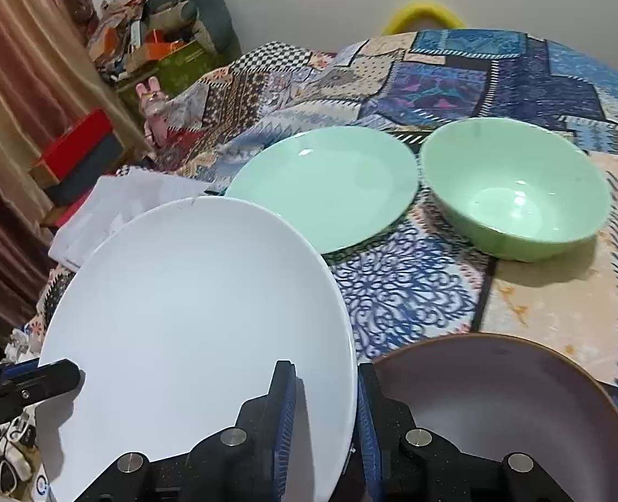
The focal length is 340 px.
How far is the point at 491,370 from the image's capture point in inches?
5.75

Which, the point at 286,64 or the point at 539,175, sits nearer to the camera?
the point at 539,175

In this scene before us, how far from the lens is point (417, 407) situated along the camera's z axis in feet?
0.493

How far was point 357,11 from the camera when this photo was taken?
120.5cm

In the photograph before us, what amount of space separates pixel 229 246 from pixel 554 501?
6.29 inches

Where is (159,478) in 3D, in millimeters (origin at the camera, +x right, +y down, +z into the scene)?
(-36, 51, 59)

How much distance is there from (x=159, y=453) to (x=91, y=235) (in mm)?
682

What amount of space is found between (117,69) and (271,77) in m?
1.027

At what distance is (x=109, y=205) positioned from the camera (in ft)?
2.250

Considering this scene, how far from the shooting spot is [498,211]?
236mm

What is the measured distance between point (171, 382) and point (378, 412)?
4.38 inches

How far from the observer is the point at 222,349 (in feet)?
0.485

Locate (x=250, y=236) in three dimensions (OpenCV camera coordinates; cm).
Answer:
(-2.7, -0.7, 15.7)

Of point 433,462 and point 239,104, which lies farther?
point 239,104

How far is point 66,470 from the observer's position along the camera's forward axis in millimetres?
123

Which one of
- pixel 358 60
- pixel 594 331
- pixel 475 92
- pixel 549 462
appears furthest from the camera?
pixel 358 60

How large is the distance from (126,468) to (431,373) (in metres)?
0.145

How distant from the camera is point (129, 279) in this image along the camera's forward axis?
17.7 centimetres

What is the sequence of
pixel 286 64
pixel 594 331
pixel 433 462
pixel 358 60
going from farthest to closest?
pixel 286 64
pixel 358 60
pixel 594 331
pixel 433 462

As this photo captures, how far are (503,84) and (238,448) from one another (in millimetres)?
667

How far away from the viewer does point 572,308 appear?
0.161 meters

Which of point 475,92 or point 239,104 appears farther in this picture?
point 239,104

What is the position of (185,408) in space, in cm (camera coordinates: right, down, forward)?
(-6.0, 7.3, 14.0)
